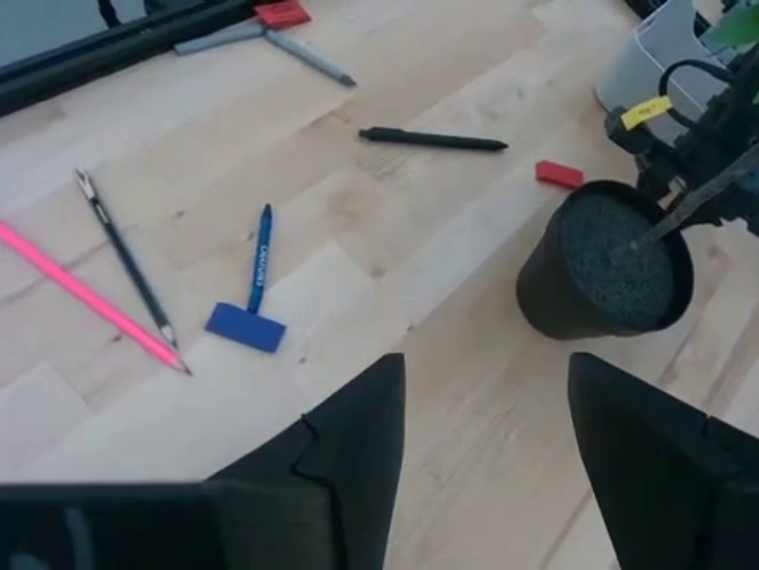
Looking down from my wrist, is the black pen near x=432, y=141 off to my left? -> Yes.
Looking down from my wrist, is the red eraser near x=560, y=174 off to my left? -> No.
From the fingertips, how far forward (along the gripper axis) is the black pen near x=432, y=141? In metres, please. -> 0.391
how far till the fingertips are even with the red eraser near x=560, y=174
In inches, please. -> 16.7
